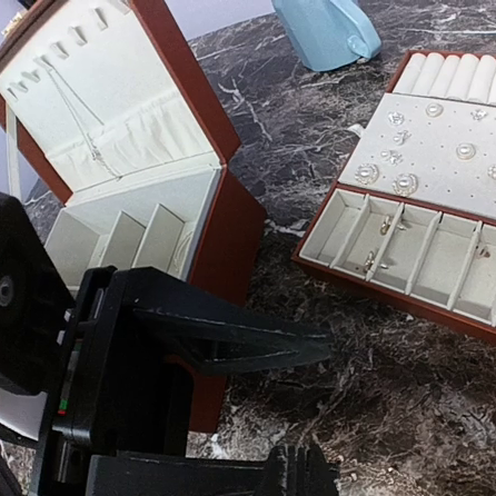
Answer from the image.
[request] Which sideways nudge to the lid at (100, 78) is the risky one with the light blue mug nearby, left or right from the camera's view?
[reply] right
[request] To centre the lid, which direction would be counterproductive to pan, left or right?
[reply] right
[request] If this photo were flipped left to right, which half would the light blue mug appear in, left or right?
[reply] left
